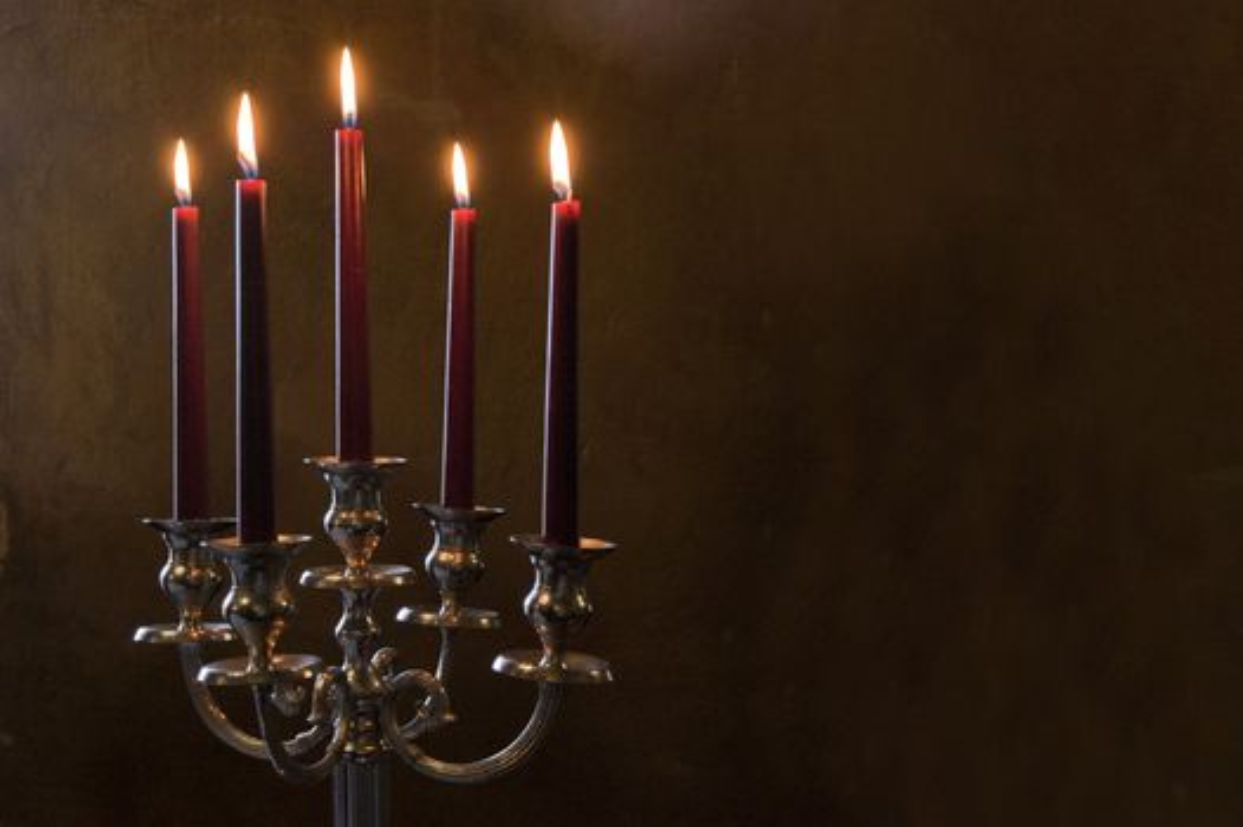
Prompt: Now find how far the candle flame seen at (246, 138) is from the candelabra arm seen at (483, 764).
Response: ~0.39 m

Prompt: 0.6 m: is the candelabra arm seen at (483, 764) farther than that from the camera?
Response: yes

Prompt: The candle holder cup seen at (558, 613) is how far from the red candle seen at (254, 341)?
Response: ~0.23 m

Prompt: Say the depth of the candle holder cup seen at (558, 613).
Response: ~1.41 m

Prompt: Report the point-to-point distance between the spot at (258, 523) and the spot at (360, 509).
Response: ~0.11 m

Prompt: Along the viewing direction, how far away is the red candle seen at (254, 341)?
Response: ~1.35 m

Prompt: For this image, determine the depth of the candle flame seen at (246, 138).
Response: ~1.42 m

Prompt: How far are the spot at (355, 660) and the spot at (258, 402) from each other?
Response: ~0.19 m

